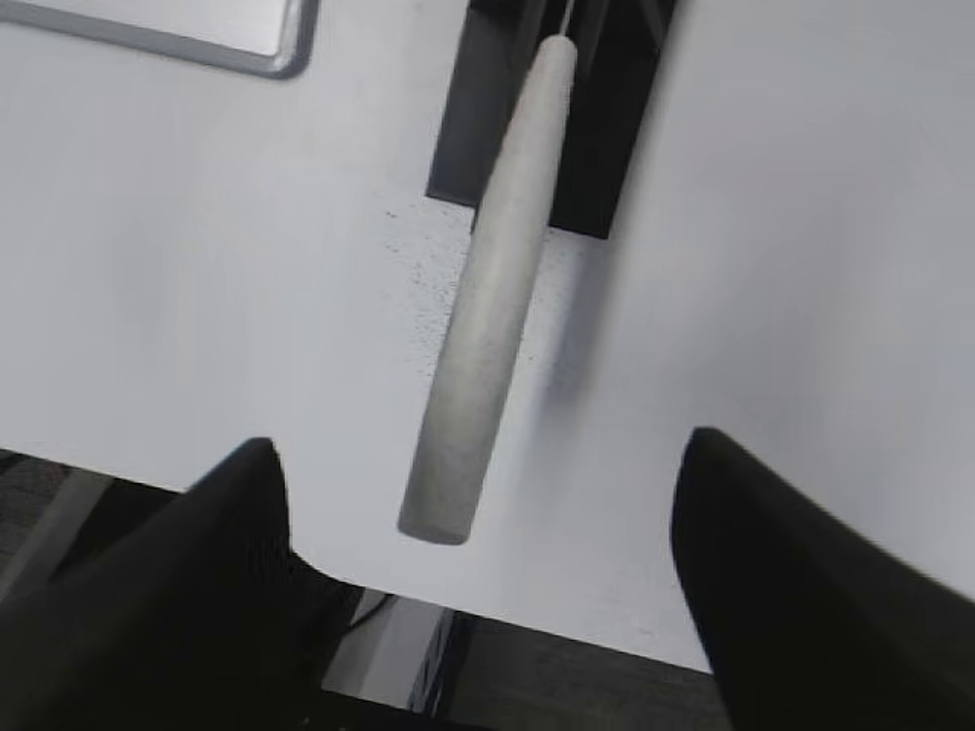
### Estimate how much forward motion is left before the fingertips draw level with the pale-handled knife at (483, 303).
The pale-handled knife at (483, 303) is 6.2cm ahead.

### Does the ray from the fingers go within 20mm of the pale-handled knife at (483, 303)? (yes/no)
yes

